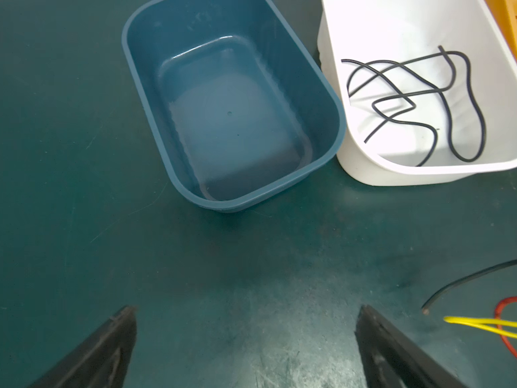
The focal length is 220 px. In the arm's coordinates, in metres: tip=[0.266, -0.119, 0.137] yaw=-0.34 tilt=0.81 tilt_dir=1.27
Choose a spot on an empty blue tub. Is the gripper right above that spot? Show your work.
Empty blue tub: pixel (149, 104)
Where the gripper would land: (247, 297)
Gap right in the image: about -0.090 m
Gap up in the image: about 0.164 m
Image right, in the arm's axes = (cos(yaw), sin(yaw)) = (cos(-0.34), sin(-0.34)) = (0.943, -0.333)
Image up, in the arm's axes = (-sin(yaw), cos(yaw)) = (0.333, 0.943)
Move = gap right * image right + gap up * image up = -0.090 * (0.943, -0.333) + 0.164 * (0.333, 0.943) = (-0.030, 0.185) m
New position = tip + move = (0.266, -0.119) + (-0.030, 0.185) = (0.236, 0.066) m
Length of the move = sqrt((-0.030)^2 + 0.185^2) = 0.187 m
Lined up (within 0.02 m)? 0.187 >= 0.02, so no
